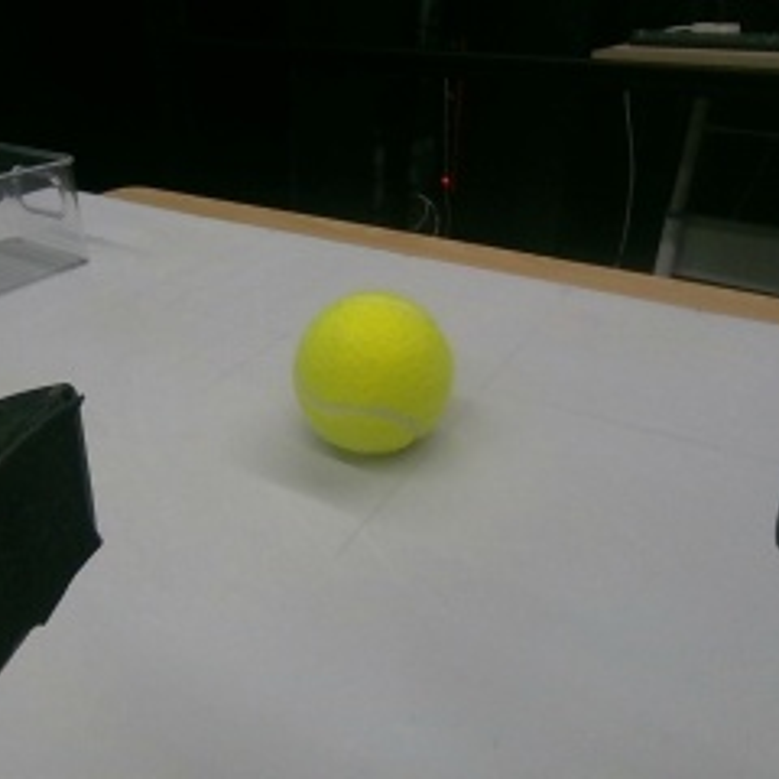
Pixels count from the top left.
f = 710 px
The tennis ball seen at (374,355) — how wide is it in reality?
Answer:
6.3 centimeters.
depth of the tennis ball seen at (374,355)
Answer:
26.4 centimeters.
